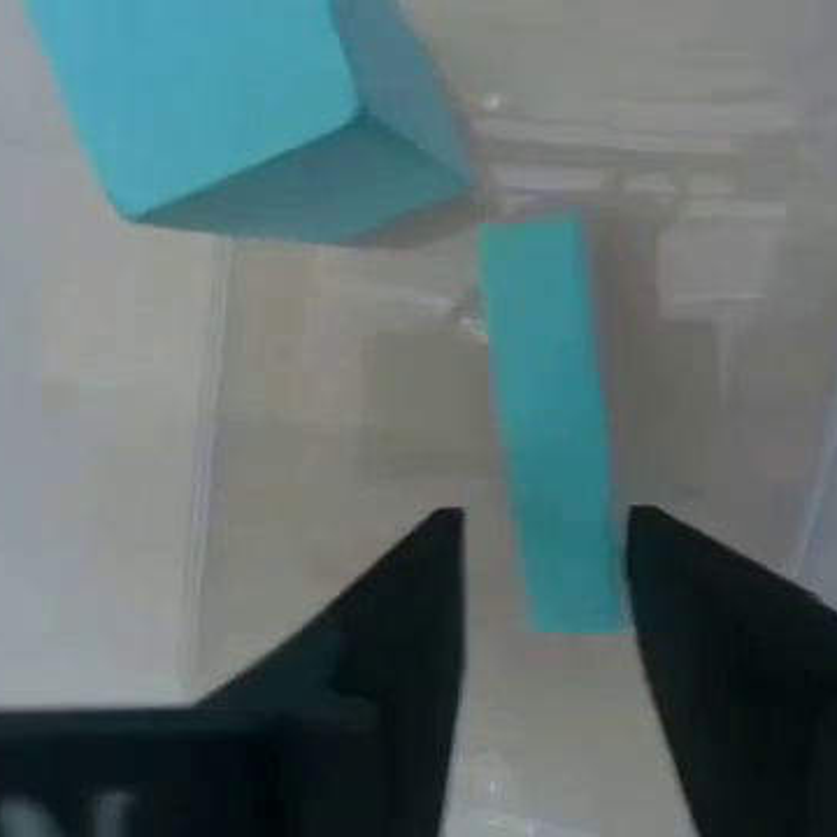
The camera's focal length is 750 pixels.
### How wide is the slim teal block at [545, 419] where the fingers would close on it?
16 millimeters

### Pick the farther one: the slim teal block at [545, 419] or the chunkier teal block at [240, 115].
the slim teal block

### Measure the slim teal block at [545, 419] for me, longest side.
62 millimeters

